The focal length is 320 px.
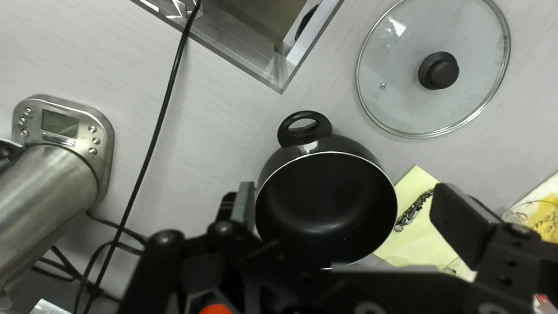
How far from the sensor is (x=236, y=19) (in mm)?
525

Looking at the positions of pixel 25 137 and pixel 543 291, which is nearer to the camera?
pixel 543 291

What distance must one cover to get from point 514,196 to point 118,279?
899 mm

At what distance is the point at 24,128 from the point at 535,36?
884 millimetres

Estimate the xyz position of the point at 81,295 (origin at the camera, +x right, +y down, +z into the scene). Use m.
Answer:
(-0.442, 0.310, 0.728)

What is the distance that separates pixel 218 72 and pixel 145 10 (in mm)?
143

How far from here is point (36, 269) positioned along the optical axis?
749 mm

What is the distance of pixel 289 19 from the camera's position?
524 millimetres

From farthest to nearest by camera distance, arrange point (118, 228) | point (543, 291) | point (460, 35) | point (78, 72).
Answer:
point (118, 228) → point (78, 72) → point (460, 35) → point (543, 291)

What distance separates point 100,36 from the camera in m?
0.530

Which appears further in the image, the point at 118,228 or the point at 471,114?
the point at 118,228

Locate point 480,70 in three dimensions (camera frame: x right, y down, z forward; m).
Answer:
(0.343, -0.147, 0.549)

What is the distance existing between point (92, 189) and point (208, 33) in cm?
36.9

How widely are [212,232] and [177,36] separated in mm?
490

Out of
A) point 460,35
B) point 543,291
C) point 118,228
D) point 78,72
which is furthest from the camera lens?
point 118,228

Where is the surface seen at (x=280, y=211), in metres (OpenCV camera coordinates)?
(0.003, 0.110, 0.655)

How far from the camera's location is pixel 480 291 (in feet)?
0.256

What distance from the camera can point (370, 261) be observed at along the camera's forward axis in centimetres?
73.7

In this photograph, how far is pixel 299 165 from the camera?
0.616m

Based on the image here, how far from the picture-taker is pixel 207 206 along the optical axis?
2.206ft

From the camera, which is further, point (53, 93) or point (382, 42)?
point (53, 93)

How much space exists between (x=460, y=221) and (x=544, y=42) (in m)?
0.574

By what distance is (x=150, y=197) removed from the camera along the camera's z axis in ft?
2.179
